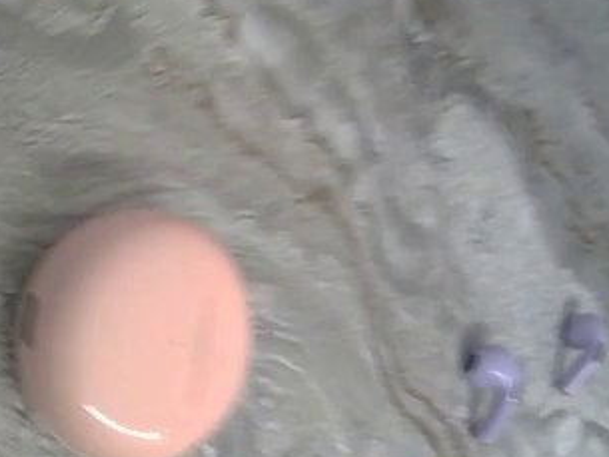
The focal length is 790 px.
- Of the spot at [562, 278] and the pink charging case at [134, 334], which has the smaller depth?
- The pink charging case at [134, 334].
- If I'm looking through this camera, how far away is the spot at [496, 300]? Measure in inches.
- Around 11.0 inches.
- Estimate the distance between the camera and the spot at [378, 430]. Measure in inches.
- Around 9.0 inches.
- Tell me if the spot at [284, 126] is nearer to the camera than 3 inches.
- No.
